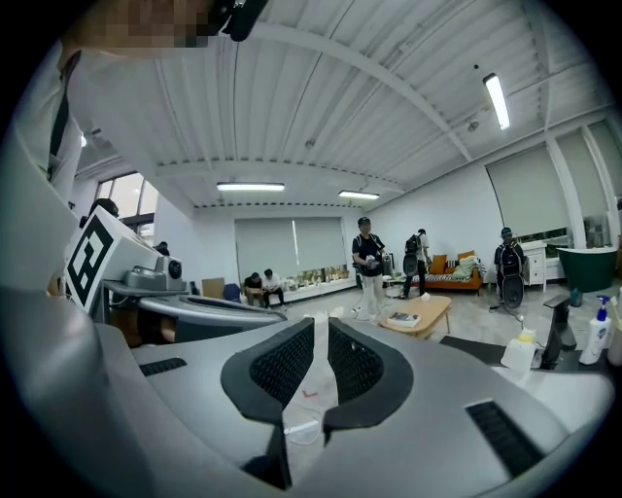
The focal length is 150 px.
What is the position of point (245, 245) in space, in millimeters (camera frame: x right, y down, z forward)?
(-2015, -74, 3927)

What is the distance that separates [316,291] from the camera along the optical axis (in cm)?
450.3

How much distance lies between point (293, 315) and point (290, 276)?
58.90 inches

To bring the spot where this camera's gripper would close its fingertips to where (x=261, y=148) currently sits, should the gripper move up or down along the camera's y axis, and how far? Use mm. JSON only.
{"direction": "up", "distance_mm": 1585}

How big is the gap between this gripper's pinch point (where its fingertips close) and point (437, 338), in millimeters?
2117

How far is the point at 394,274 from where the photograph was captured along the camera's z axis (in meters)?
3.439

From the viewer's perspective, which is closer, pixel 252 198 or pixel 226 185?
pixel 226 185

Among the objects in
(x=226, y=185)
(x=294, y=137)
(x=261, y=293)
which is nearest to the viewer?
(x=294, y=137)

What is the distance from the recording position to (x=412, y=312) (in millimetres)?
1279

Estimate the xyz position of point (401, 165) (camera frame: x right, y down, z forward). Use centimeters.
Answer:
(189.3, -182.7, 273.8)

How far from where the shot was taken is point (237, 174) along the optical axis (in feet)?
7.592

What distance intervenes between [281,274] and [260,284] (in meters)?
0.886

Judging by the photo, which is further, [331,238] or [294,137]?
[331,238]

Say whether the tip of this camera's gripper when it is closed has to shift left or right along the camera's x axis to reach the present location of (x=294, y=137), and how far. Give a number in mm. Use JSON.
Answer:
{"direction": "left", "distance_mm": 303}

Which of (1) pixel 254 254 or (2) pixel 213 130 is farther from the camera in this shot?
(1) pixel 254 254

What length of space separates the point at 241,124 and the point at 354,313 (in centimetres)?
352.9

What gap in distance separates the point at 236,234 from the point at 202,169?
2.239 meters

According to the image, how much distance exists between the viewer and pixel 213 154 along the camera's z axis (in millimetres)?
1771

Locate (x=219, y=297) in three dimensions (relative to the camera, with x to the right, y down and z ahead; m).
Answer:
(-2.494, 1.256, 3.265)

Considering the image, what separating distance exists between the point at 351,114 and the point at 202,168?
2346mm

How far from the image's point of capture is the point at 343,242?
519.6 centimetres

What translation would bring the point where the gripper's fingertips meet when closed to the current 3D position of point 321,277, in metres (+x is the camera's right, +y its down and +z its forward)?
(0.167, 0.921, 4.677)

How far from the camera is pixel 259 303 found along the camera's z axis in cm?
348.6

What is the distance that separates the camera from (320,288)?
4.582 meters

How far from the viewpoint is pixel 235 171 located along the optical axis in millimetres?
2104

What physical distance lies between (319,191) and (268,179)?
1395 millimetres

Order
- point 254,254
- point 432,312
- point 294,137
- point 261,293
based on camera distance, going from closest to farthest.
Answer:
point 432,312 → point 294,137 → point 261,293 → point 254,254
